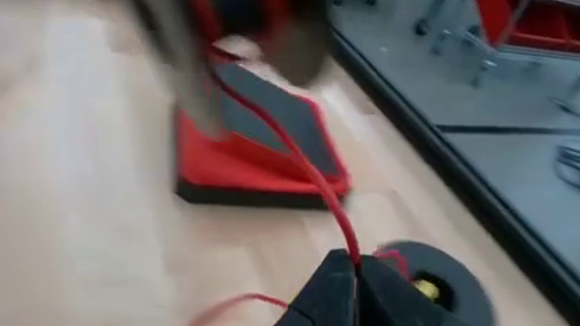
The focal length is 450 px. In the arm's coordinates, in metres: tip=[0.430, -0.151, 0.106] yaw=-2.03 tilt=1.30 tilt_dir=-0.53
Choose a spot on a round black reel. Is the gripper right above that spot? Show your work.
Round black reel: pixel (463, 297)
Where the gripper would land: below the image
Gap right in the image ≈ 0.087 m
Gap up in the image ≈ 0.073 m
Image right, in the arm's axes = (cos(yaw), sin(yaw)) = (cos(-2.03), sin(-2.03)) = (-0.443, -0.896)
Image up, in the arm's axes = (-sin(yaw), cos(yaw)) = (0.896, -0.443)
Move = gap right · image right + gap up · image up = 0.087 · (-0.443, -0.896) + 0.073 · (0.896, -0.443) = (0.027, -0.110) m
New position = tip + move = (0.430, -0.151) + (0.027, -0.110) = (0.457, -0.261) m
Length of the move = √(0.027² + (-0.110)²) = 0.113 m
Lined up (within 0.02 m)? 0.113 ≥ 0.02, so no
